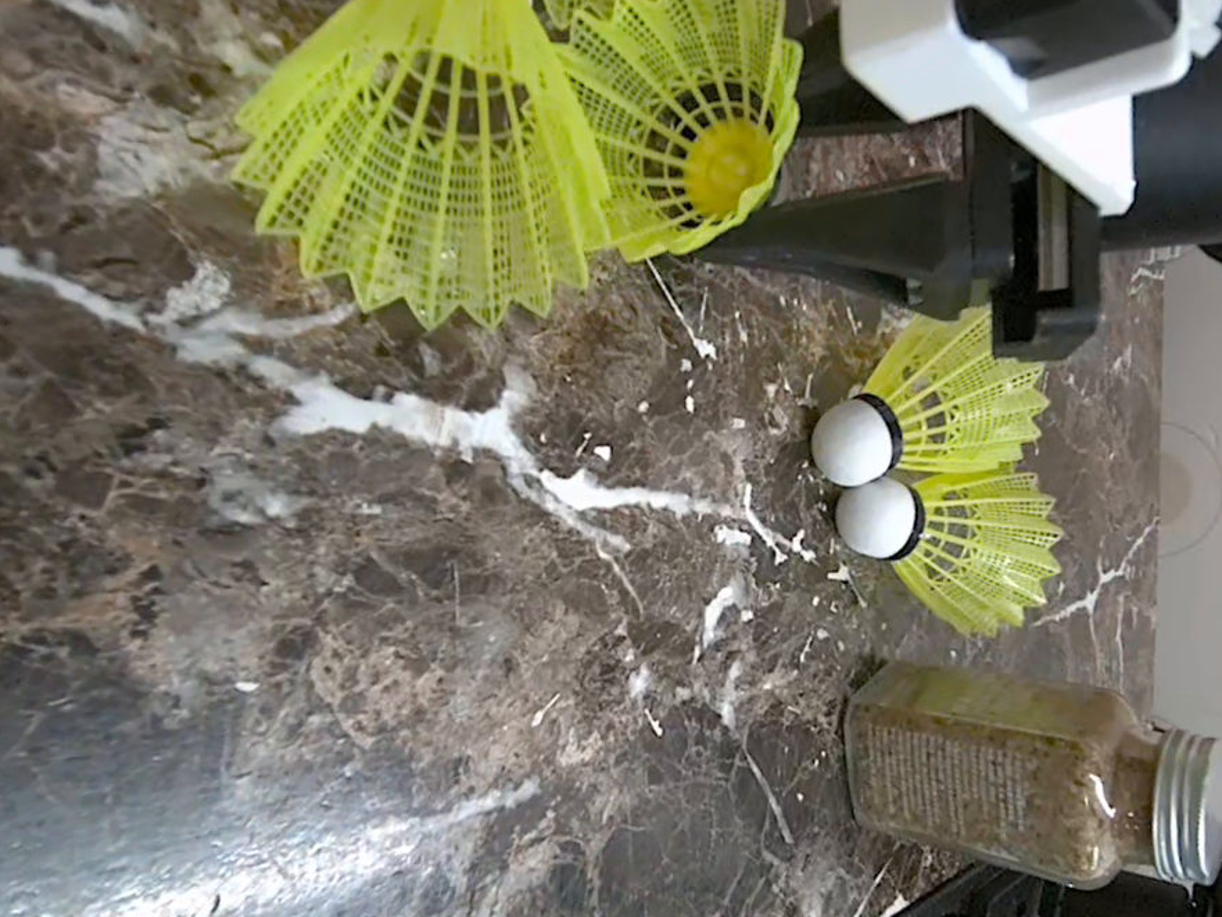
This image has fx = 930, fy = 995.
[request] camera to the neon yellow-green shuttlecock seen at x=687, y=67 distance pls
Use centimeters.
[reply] The neon yellow-green shuttlecock seen at x=687, y=67 sits about 20.5 centimeters away.
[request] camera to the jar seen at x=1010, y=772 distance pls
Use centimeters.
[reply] The jar seen at x=1010, y=772 sits about 29.9 centimeters away.
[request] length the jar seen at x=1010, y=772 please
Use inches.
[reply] About 4.4 inches.
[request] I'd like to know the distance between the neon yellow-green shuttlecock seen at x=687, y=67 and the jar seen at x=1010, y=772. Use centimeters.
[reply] Just about 22.2 centimeters.
